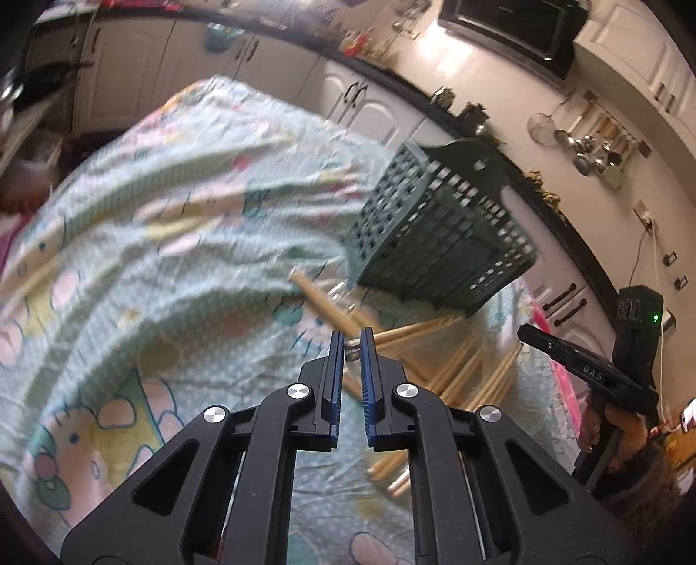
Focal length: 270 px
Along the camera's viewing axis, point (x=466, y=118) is 104 cm out.
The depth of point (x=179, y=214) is 18 cm.
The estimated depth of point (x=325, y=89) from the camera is 114 cm.
